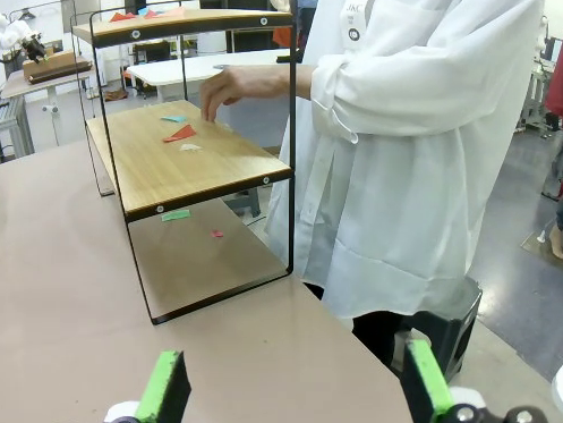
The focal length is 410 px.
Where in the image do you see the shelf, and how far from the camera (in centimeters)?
[188,160], 51.3 centimeters

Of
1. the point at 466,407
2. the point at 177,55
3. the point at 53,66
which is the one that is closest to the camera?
the point at 466,407

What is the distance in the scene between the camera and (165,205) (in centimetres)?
42.4

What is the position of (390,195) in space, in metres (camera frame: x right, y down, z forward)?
(0.153, -0.023, 0.563)

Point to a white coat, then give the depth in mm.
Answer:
(425, 126), 453 mm

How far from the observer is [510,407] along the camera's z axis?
117.1 centimetres

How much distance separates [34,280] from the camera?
1.789 ft

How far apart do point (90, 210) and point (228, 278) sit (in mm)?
349

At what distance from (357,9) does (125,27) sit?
326 mm

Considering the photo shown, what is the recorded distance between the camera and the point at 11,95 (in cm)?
186.1

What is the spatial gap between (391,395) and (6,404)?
43.7 centimetres

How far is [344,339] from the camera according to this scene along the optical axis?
464 mm

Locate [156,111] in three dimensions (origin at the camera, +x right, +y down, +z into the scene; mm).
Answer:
(-230, -187, 718)

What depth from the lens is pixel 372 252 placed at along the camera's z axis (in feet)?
1.998

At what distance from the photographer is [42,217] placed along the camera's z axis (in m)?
0.710

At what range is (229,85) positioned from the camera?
1.808 ft

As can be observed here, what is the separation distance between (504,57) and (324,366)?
0.406 meters

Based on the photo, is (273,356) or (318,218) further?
(318,218)

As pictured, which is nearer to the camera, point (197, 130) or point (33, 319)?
point (33, 319)
